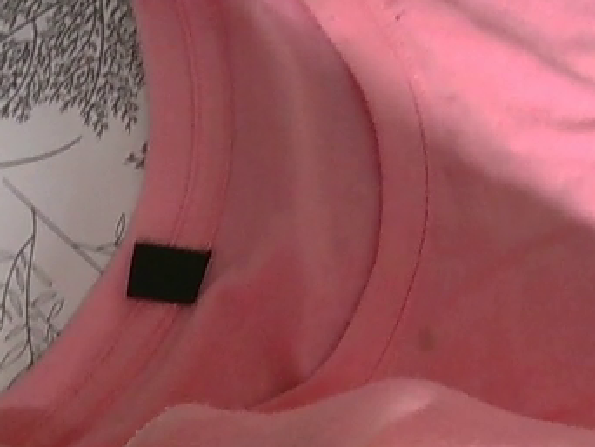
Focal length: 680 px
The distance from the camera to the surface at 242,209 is 197 millimetres.
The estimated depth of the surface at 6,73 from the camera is 180 millimetres.
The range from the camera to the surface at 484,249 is 223 millimetres.
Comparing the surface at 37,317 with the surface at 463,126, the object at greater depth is the surface at 463,126.
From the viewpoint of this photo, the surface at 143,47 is 188 millimetres away.
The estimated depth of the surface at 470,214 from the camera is 221 millimetres.
